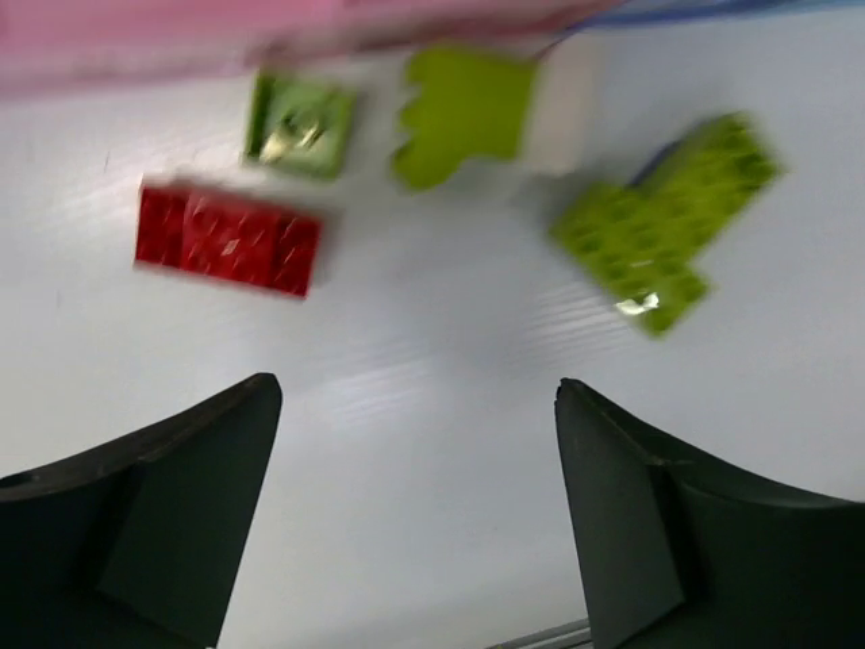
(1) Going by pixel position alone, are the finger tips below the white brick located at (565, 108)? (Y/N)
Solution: Y
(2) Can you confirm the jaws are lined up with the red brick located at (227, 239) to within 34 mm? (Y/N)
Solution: N
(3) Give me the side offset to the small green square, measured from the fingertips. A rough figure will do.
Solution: 40 mm left
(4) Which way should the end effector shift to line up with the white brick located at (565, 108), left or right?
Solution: Right
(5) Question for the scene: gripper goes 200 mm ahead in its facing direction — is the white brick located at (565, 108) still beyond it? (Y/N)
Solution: N
